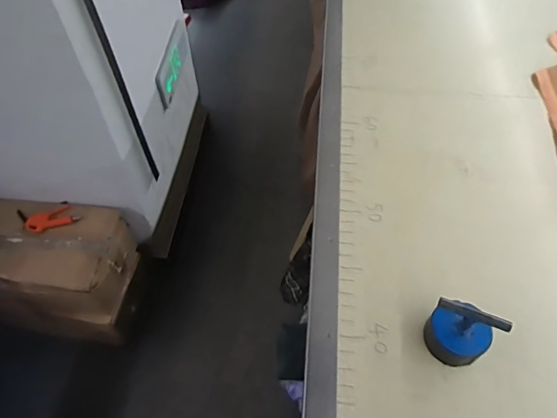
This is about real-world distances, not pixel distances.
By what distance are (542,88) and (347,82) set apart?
461mm

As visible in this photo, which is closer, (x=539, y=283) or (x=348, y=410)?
(x=348, y=410)

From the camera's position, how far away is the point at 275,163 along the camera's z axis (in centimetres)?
183.6

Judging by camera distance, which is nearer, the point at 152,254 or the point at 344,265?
the point at 344,265

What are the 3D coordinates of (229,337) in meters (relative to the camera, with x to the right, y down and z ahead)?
(-0.167, 0.434, 1.446)

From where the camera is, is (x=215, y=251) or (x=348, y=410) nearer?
(x=348, y=410)

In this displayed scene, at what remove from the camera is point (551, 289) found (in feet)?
2.371

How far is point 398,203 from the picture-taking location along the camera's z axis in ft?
2.786

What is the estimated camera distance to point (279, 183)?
180.8cm

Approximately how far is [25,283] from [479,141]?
125.4 cm

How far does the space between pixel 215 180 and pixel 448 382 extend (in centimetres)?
131.9

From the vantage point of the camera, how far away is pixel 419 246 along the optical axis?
2.566 ft

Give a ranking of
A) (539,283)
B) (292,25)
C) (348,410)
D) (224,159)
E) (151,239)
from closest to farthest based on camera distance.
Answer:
(348,410) < (539,283) < (151,239) < (224,159) < (292,25)

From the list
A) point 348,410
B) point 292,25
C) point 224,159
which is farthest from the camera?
point 292,25

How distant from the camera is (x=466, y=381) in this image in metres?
0.643

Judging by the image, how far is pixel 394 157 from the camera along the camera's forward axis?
91.6 cm

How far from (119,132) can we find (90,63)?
0.718ft

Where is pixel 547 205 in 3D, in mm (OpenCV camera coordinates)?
(528, -6, 840)

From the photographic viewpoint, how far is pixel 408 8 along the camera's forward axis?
4.166 ft

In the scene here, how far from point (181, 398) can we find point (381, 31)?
1.271 m

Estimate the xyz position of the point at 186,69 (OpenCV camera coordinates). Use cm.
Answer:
(-35.2, -53.7, 163.8)

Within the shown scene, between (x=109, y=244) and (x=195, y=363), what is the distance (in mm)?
491

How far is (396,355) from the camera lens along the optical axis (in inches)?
26.13
